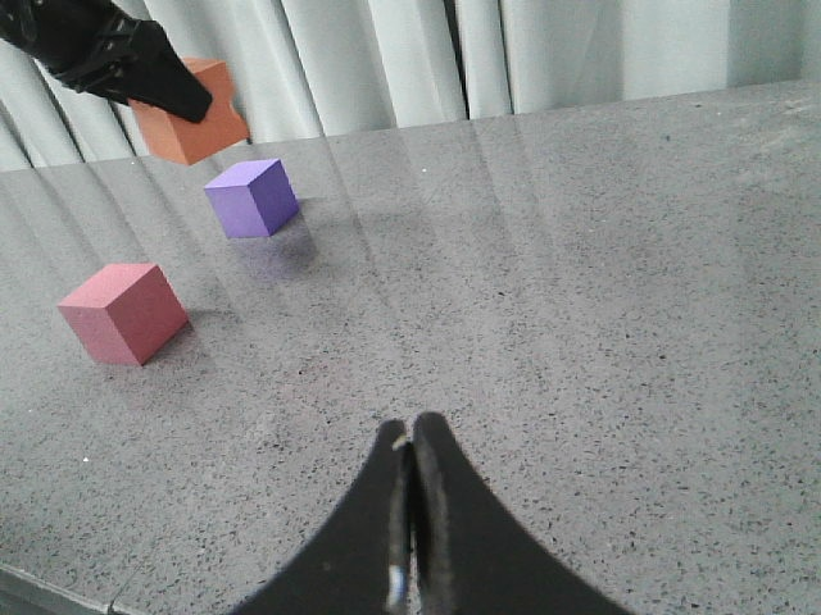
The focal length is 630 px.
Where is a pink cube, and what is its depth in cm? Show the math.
Pixel: (126, 310)
Edges: (83, 343), (168, 285)
Size in the image = √((168 - 83)² + (343 - 285)²) = 103 px
Actual size ≈ 8.0 cm
Depth = focal length · actual size / size in the image = 630 · 8.0 / 103 = 48.9 cm
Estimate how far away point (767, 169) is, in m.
0.497
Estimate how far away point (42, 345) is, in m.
0.572
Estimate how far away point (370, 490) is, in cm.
8.6
